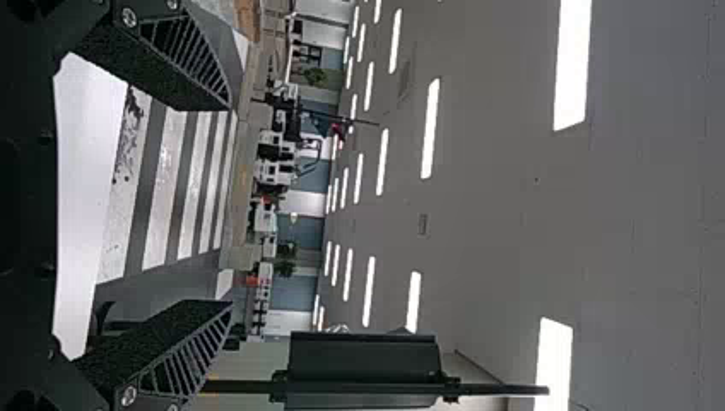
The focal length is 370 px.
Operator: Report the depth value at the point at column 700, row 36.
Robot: About 1.547 meters
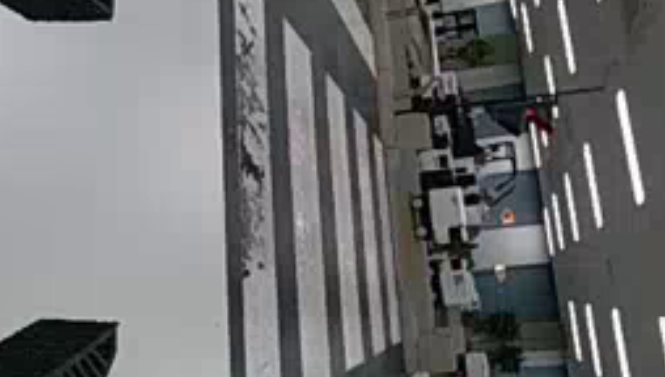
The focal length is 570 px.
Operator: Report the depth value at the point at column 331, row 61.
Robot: About 4.657 meters
